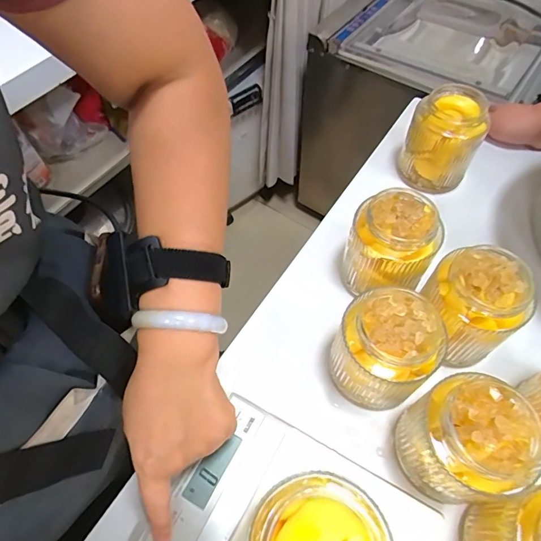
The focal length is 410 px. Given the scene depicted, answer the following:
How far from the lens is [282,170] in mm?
1408

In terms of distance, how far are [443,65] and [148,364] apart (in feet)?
3.218

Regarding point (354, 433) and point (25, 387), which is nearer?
point (25, 387)

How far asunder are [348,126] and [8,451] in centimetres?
116.0

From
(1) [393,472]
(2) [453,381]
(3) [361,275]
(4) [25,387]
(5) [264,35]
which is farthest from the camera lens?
(5) [264,35]

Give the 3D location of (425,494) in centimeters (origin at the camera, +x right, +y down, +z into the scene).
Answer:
(13.4, 19.3, 35.6)

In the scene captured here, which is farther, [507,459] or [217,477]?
[217,477]

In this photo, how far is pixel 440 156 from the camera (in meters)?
0.510

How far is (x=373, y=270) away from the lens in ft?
1.389

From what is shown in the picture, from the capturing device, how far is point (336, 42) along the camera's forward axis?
100.6 centimetres

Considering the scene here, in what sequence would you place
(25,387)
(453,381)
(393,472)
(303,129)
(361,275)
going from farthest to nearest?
1. (303,129)
2. (361,275)
3. (393,472)
4. (453,381)
5. (25,387)

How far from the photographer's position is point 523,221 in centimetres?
54.3

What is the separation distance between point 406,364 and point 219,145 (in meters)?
0.216

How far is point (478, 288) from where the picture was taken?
357mm

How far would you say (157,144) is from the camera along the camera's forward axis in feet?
0.897

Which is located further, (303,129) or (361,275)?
(303,129)

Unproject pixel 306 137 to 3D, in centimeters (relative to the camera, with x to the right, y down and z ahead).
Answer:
(11.8, -43.8, 135.9)

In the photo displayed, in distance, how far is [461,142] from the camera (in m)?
0.485

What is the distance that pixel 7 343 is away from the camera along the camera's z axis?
0.256 m

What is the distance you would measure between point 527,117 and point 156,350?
1.924 feet

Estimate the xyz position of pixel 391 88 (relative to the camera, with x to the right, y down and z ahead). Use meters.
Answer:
(0.296, -0.443, 1.008)

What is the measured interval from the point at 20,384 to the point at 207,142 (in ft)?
0.646

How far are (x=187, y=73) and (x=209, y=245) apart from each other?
0.112 m
